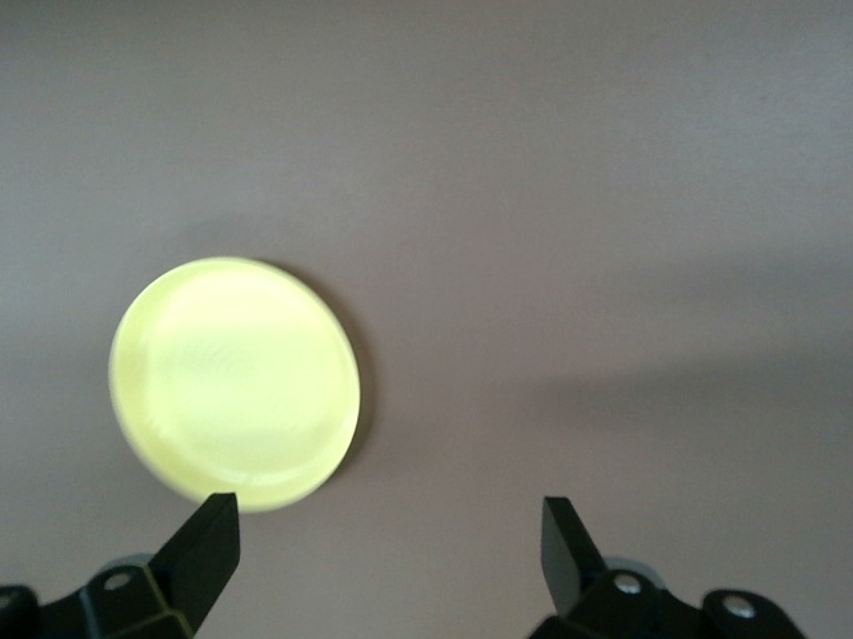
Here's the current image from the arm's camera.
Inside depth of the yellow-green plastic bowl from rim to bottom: 0.01 meters
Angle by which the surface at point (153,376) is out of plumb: 75 deg
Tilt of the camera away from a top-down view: 12 deg
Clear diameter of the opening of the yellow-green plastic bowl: 0.18 meters
